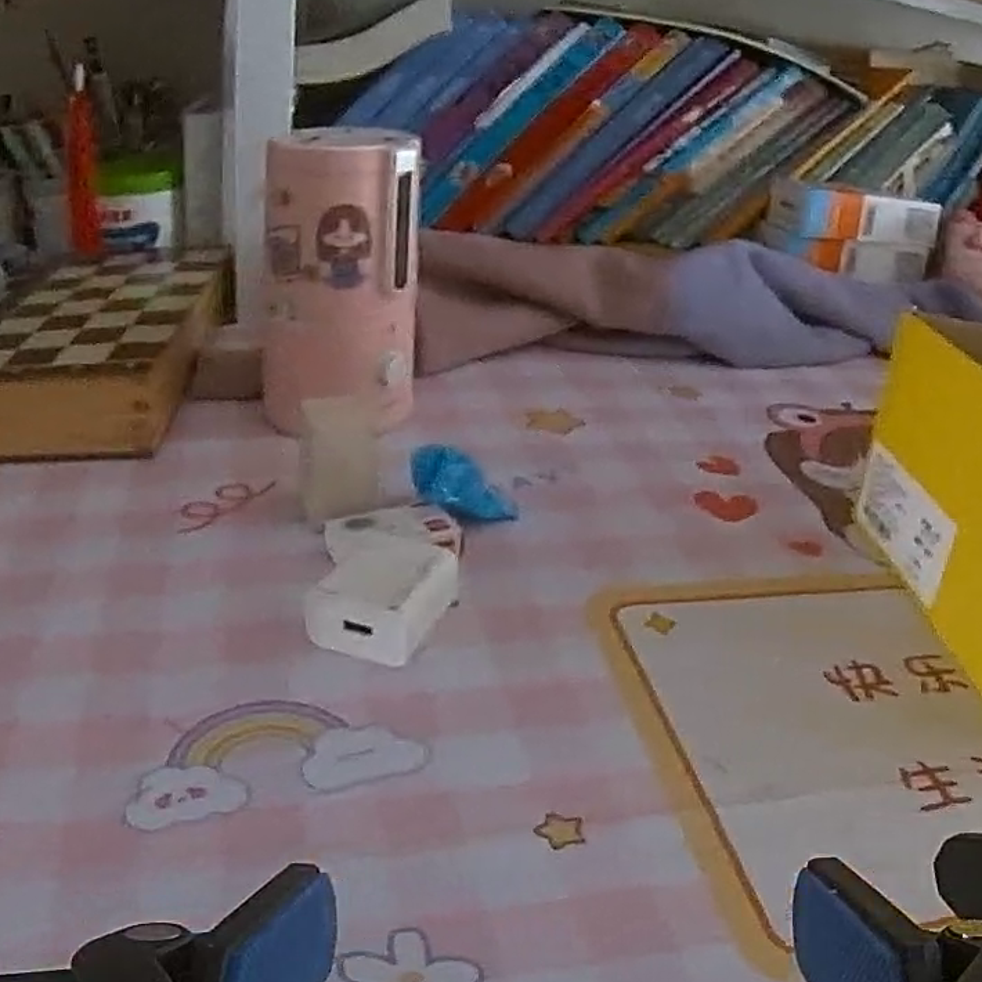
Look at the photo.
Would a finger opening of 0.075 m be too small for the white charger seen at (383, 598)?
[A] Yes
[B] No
B
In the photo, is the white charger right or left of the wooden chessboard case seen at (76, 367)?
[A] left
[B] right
B
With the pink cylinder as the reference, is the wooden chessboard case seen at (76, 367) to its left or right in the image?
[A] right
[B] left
B
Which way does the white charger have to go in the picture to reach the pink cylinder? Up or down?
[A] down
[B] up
B
